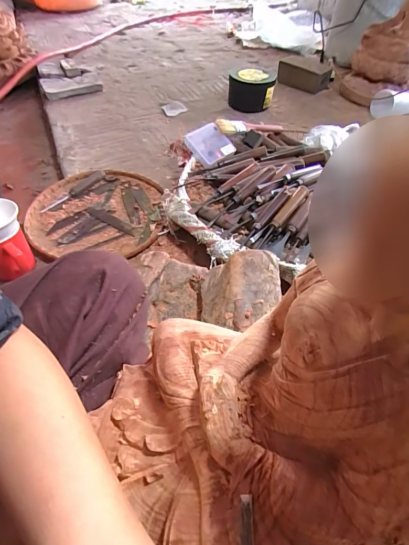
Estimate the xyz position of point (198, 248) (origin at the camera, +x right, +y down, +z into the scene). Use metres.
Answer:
(-0.012, -0.046, 0.612)

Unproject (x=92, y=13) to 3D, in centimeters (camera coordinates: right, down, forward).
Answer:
(-70.3, -162.5, 198.3)

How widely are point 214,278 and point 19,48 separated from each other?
53.73 inches

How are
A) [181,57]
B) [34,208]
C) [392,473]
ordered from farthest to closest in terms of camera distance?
[181,57]
[34,208]
[392,473]

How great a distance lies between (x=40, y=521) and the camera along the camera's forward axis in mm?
154

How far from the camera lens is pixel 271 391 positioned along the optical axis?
0.713 ft

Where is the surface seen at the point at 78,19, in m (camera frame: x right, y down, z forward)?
(-0.742, -1.498, 1.866)

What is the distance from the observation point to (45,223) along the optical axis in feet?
2.186

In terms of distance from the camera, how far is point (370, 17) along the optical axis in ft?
3.714

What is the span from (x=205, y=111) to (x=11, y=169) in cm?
61.3

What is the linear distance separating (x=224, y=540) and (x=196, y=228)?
443mm

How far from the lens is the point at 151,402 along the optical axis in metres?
0.266

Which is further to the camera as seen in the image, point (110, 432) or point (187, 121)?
point (187, 121)

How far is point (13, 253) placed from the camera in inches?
19.81

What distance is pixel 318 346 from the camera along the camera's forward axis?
0.168 meters

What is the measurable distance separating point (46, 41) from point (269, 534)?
2.289 meters

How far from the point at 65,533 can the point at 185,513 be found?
2.79 inches

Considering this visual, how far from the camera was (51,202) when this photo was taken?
0.710 metres

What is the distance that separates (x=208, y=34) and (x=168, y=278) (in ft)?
5.496

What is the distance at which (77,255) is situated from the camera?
345 mm

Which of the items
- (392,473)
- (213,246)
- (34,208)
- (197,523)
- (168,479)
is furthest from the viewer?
(34,208)

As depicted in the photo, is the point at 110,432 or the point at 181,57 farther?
the point at 181,57

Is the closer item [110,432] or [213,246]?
[110,432]
